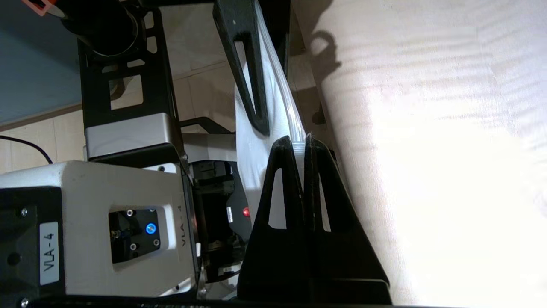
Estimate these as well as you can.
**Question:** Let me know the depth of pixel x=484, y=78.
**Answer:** 23.0 centimetres

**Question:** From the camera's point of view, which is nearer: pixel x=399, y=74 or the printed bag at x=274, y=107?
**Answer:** the printed bag at x=274, y=107

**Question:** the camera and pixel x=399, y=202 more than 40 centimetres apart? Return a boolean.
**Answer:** false

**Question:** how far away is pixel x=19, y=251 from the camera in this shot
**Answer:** 19.1 centimetres

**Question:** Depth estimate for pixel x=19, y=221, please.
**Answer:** 19.4 centimetres

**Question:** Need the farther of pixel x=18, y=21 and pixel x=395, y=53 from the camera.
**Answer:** pixel x=18, y=21

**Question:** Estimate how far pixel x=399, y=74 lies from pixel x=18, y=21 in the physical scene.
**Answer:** 101.8 centimetres

